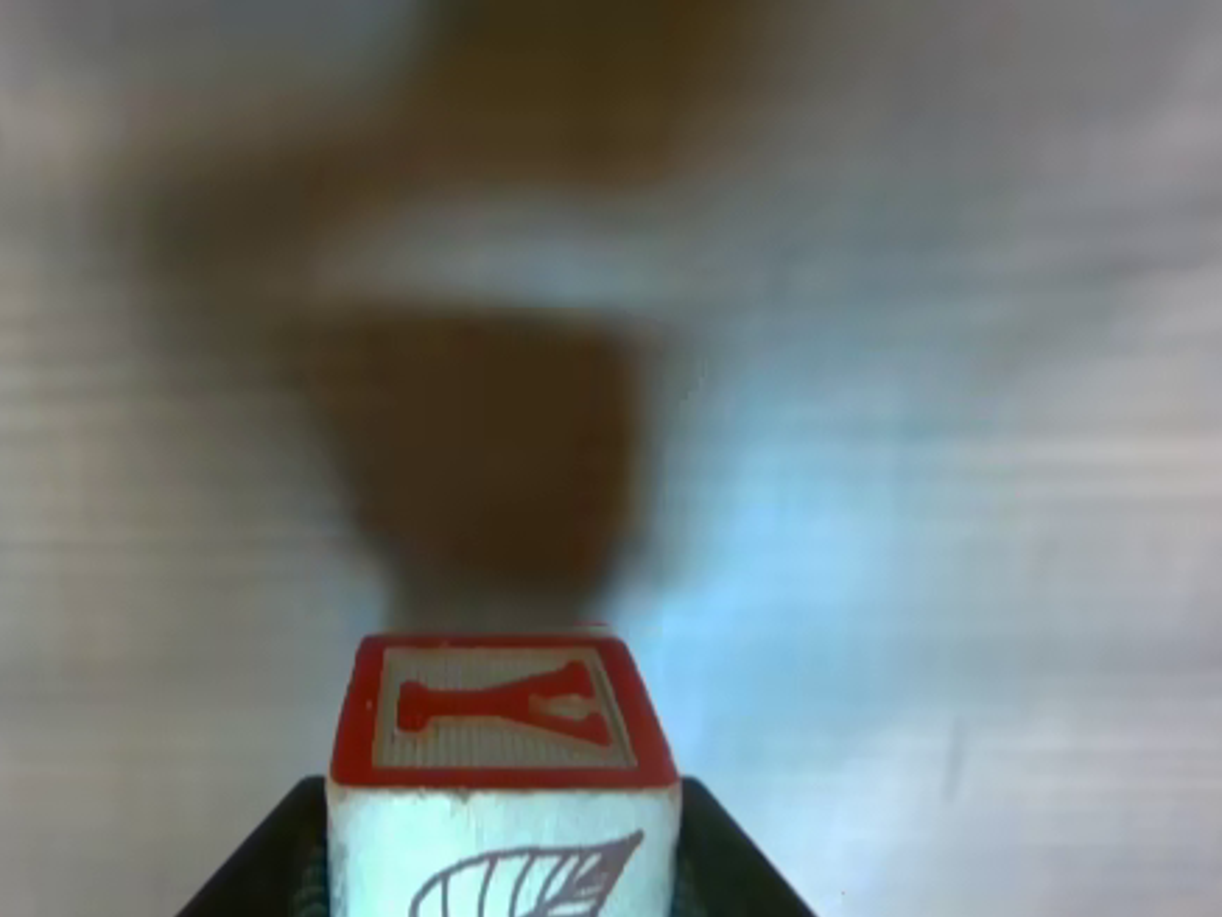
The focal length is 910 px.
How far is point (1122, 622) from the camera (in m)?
0.104
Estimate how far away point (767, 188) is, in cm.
7.9
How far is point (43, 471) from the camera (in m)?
0.108
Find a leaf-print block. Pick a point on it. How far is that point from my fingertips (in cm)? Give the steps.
Where the fingertips would meet: pixel (477, 826), depth ≈ 9.5 cm
Leaf-print block: pixel (504, 798), depth ≈ 7.3 cm
Forward = object depth - fingertip depth = 7.3 - 9.5 = -2.2 cm
Right of the fingertips ≈ 0.2 cm
Down from the fingertips ≈ -1.0 cm
Distance = √(forward² + right² + down²) = √((-2.2)² + 0.2² + (-1.0)²) = 2.4 cm
